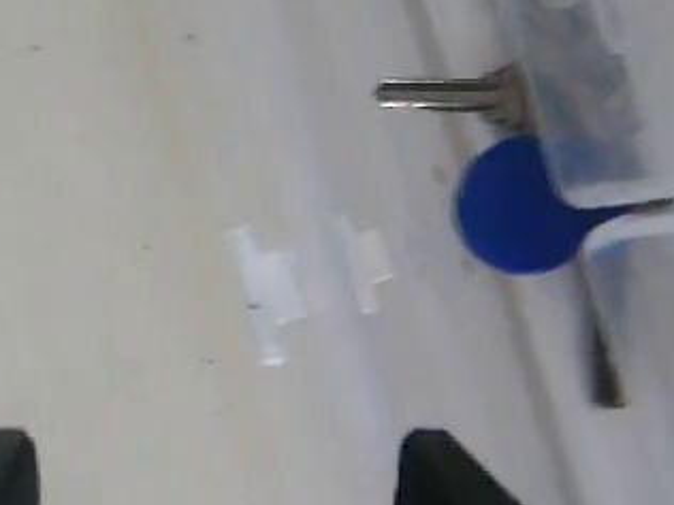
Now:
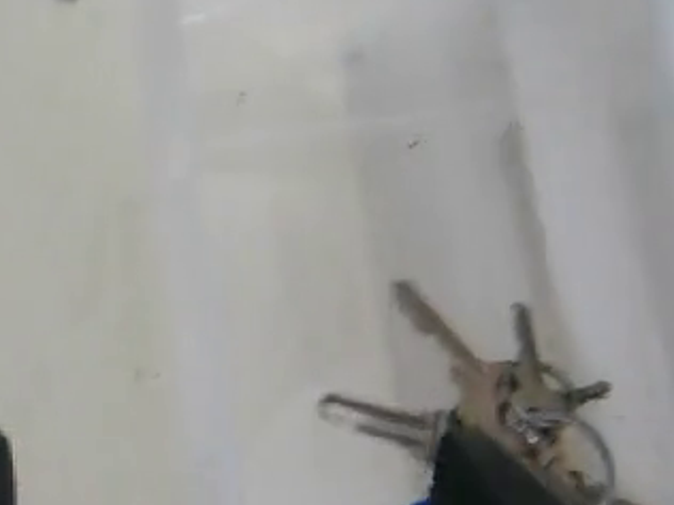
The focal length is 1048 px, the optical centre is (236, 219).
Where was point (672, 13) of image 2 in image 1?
out of view
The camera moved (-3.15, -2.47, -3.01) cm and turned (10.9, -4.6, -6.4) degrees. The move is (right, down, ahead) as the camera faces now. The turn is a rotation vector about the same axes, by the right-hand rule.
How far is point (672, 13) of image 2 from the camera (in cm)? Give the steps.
Same point in image 1: out of view, so can't triangulate
Depth by eye ≈ 40.3 cm
